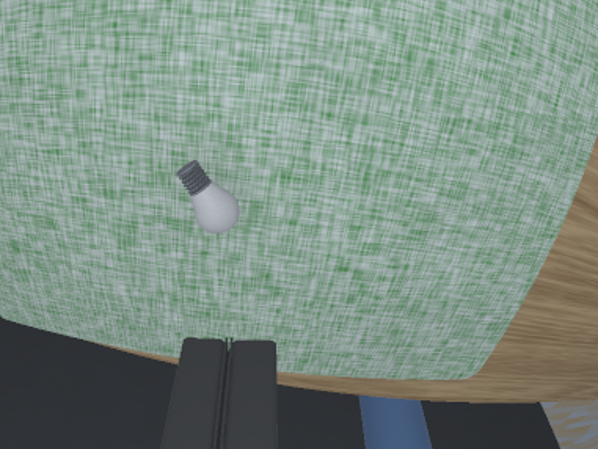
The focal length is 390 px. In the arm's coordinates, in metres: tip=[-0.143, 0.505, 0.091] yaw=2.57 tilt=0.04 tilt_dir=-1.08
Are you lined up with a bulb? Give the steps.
Bulb: at (209, 200)
Spot straight below the gripper: (255, 200)
Offset right in the image ≈ -0.023 m
Offset up in the image ≈ 0.009 m
Image right, in the arm's axes = (cos(yaw), sin(yaw)) = (cos(2.57), sin(2.57)) = (-0.841, 0.541)
Image up, in the arm's axes = (-sin(yaw), cos(yaw)) = (-0.541, -0.841)
Move = offset right * image right + offset up * image up = -0.023 * (-0.841, 0.541) + 0.009 * (-0.541, -0.841) = (0.014, -0.020) m
New position = tip + move = (-0.143, 0.505) + (0.014, -0.020) = (-0.129, 0.485) m
Length of the move = sqrt(0.014^2 + (-0.020)^2) = 0.024 m
Lined up (within 0.02 m)? 0.024 >= 0.02, so no
